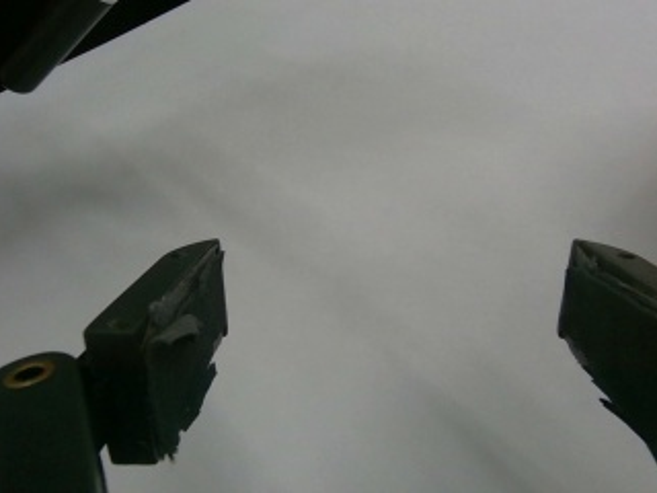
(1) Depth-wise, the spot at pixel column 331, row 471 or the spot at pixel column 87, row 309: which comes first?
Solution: The spot at pixel column 331, row 471 is the nearer one.
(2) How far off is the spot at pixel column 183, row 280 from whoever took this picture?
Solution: The spot at pixel column 183, row 280 sits about 8.2cm away.
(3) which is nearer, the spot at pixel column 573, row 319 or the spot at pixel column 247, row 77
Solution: It looks like the spot at pixel column 573, row 319 is nearer.
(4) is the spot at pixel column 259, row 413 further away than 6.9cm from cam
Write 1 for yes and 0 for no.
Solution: 1
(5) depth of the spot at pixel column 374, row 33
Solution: About 34.3cm.
